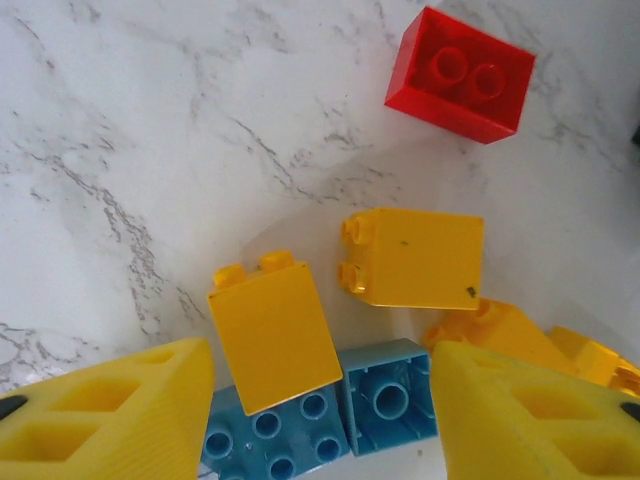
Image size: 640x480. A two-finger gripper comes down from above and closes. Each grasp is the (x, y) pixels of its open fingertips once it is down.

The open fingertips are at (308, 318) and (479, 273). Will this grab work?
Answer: No

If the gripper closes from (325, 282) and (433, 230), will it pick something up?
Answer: No

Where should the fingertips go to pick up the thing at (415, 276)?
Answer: [[388, 327], [400, 186]]

